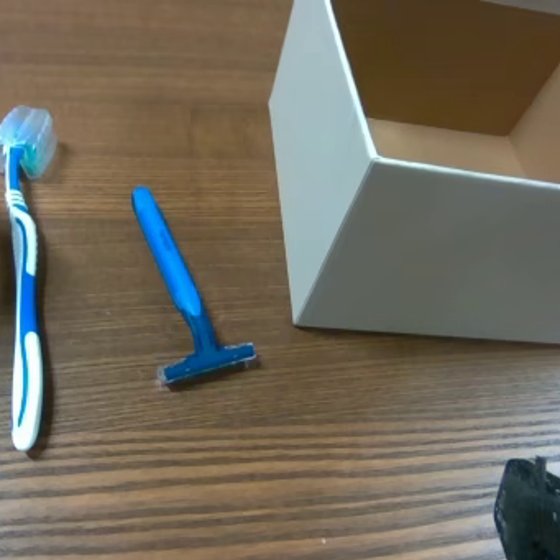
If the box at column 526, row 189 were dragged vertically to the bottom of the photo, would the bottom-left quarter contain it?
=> no
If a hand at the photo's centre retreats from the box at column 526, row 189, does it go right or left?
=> left
